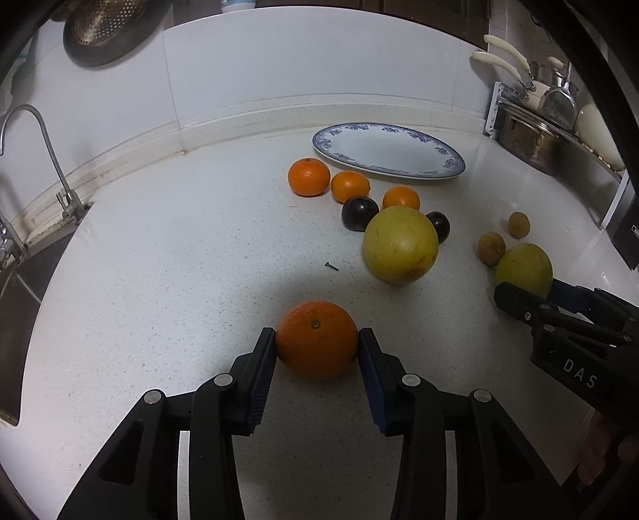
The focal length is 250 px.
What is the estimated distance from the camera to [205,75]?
0.895 feet

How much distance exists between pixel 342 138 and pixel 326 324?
0.318 meters

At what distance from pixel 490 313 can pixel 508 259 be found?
0.039 meters

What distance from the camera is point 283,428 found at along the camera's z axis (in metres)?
0.100

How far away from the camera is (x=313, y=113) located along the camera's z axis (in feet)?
1.219

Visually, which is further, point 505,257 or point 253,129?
point 253,129

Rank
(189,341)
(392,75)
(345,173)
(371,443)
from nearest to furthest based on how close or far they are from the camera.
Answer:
(371,443) < (189,341) < (345,173) < (392,75)

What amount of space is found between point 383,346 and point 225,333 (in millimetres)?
91

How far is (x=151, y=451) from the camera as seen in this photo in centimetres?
4.0

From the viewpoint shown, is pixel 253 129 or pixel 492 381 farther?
pixel 253 129

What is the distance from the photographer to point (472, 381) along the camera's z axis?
10.9 centimetres

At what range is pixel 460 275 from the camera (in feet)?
0.525

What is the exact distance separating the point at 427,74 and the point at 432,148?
230 millimetres

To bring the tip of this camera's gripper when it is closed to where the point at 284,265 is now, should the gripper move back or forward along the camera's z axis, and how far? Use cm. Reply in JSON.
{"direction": "forward", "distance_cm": 4.0}

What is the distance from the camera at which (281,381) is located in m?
0.116

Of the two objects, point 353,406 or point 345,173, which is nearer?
point 353,406

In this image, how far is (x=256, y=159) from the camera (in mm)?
296

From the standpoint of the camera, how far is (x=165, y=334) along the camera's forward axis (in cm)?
13.3

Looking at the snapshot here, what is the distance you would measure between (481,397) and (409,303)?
0.091 m

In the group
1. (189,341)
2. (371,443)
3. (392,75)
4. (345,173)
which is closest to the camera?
(371,443)

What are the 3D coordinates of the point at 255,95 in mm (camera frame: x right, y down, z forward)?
(-104, -299, 331)

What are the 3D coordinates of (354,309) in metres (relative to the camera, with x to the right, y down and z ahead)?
(0.023, 0.023, 0.146)

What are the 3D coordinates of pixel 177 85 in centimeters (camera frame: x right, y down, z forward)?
(-22.9, -30.6, 26.6)

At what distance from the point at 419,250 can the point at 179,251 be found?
18.1 cm

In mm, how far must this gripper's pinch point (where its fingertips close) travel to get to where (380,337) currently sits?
37

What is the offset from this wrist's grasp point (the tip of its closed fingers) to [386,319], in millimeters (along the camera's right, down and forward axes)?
(42, -6, 10)

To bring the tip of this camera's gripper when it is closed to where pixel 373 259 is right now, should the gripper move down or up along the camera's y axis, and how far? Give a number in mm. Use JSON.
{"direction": "up", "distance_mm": 42}
